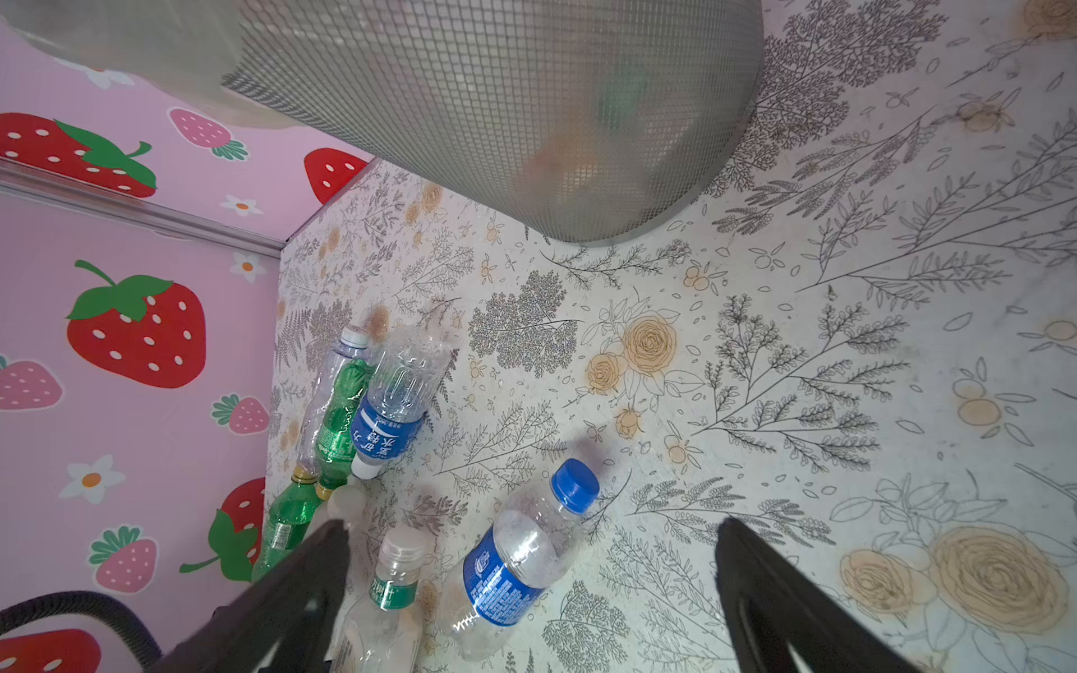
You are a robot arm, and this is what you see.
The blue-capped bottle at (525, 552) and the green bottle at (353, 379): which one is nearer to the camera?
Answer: the blue-capped bottle
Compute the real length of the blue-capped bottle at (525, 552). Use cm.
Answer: ~15.3 cm
